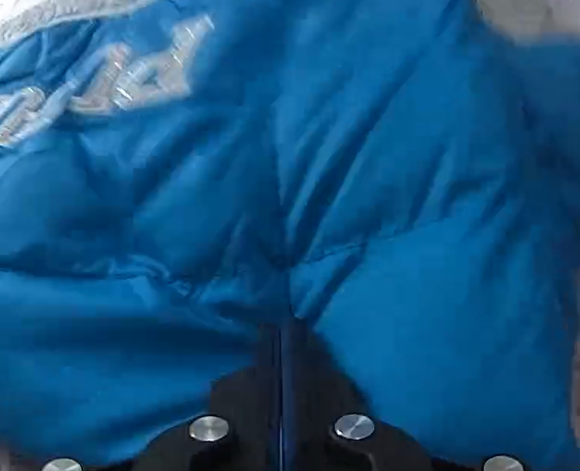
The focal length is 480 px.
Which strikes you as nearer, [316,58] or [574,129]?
[574,129]

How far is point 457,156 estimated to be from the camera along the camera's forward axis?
0.398 ft

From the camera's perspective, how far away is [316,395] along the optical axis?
0.295 feet

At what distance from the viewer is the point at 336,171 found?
0.134 metres

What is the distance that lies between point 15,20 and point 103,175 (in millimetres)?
497

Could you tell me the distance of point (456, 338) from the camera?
100mm

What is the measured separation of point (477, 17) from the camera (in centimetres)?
14.9

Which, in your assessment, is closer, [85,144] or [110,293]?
[110,293]

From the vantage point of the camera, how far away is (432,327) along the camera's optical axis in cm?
10.4

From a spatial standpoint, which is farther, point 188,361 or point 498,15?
point 498,15

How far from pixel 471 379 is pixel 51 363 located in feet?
0.385

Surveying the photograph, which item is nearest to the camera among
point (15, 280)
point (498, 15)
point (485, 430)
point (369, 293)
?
point (485, 430)

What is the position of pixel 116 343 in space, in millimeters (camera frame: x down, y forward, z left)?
(31, 128, 49)

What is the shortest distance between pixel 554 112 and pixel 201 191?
0.378 feet

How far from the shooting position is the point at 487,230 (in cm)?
11.1

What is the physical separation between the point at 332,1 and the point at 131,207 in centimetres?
11.2

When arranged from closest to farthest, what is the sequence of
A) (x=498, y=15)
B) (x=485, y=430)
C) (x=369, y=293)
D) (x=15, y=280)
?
(x=485, y=430), (x=369, y=293), (x=15, y=280), (x=498, y=15)

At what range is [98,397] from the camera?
12.1cm

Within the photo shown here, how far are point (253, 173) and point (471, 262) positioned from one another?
0.069 m

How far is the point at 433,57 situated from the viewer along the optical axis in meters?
0.141

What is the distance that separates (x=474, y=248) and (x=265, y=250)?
0.186 ft

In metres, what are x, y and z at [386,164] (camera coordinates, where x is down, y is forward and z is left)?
(-0.019, 0.128, -0.027)

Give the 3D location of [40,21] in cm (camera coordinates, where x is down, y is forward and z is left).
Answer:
(-23.4, 43.3, 27.5)
